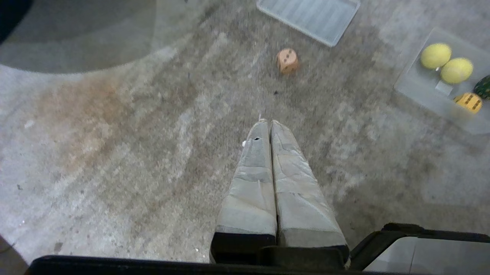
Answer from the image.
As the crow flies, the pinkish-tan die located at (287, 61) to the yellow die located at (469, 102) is 47.8 cm.
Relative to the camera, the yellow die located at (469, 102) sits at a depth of 62.7 cm.
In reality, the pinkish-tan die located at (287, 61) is 5.5 cm wide.
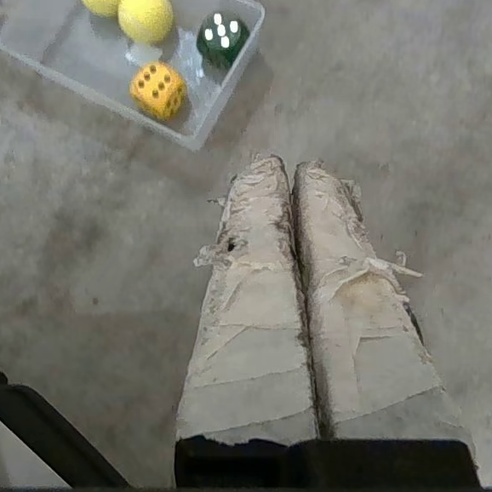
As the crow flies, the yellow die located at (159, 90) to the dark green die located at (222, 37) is 9.6 cm.
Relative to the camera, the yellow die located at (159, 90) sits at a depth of 63.5 cm.
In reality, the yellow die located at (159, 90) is 6.7 cm wide.
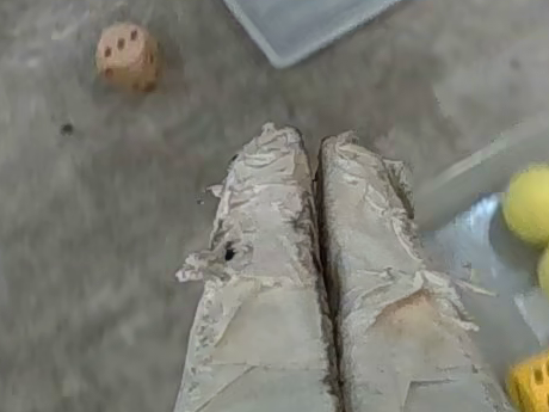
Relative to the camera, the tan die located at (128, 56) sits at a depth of 73.3 cm.
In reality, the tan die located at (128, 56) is 5.9 cm wide.
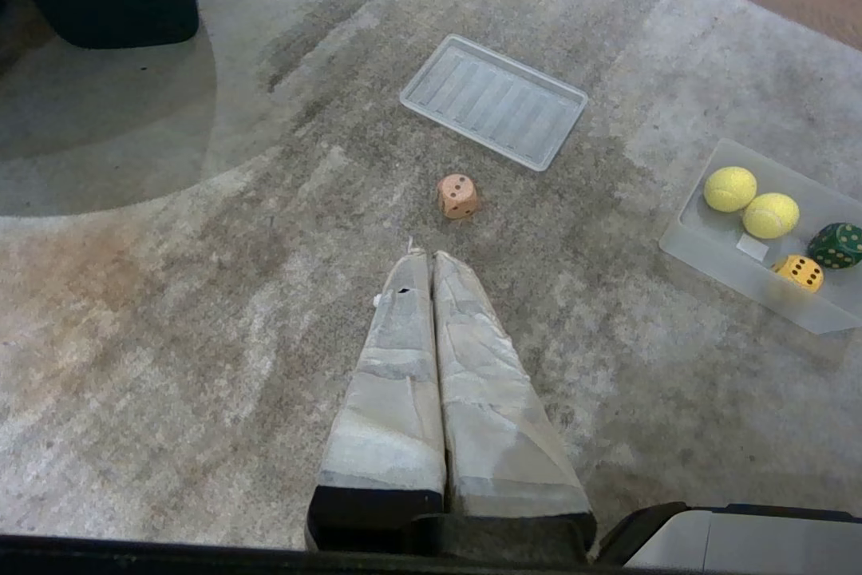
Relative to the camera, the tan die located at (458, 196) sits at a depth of 74.2 cm.
